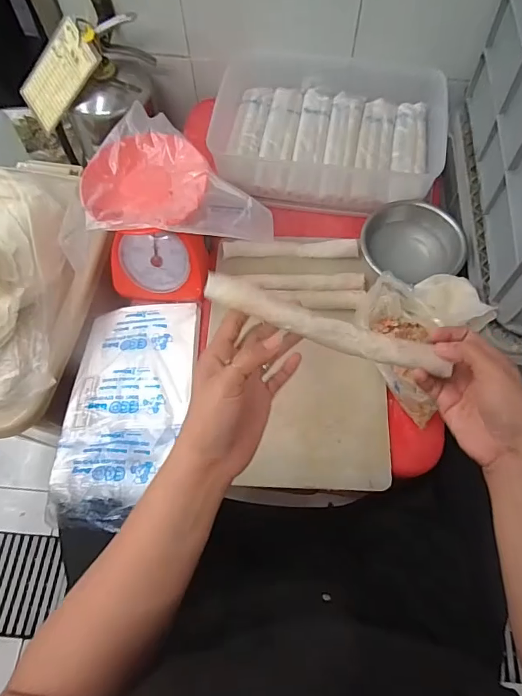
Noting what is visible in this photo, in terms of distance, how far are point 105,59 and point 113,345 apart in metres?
0.513

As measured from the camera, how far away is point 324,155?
2.504 ft

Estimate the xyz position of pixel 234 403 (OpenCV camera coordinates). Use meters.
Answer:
(-0.020, 0.044, 0.353)

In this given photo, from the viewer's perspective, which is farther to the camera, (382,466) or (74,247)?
(74,247)

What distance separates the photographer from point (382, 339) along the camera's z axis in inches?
16.16

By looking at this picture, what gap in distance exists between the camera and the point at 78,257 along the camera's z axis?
656 millimetres

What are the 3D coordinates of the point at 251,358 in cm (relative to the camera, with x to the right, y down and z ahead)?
(-0.7, 0.8, 35.5)

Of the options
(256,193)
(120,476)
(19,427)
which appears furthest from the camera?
(256,193)

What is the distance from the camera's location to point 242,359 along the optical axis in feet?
1.158

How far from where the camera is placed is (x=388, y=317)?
0.627m

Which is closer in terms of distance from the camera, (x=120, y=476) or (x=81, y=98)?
(x=120, y=476)

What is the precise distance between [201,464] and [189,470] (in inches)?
0.44

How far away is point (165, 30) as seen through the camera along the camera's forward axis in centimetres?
80.7

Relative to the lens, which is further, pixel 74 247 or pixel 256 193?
pixel 256 193

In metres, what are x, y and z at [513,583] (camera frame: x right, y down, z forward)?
(0.218, 0.202, 0.371)

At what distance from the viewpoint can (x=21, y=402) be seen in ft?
2.042

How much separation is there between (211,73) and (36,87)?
1.062 ft

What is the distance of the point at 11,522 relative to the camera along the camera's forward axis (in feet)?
3.963

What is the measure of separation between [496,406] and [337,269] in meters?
0.387

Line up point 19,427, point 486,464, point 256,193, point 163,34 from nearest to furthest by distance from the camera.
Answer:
1. point 486,464
2. point 19,427
3. point 256,193
4. point 163,34

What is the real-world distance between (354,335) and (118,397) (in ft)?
1.200

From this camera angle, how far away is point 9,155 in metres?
1.067

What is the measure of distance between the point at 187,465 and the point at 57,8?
0.881 metres
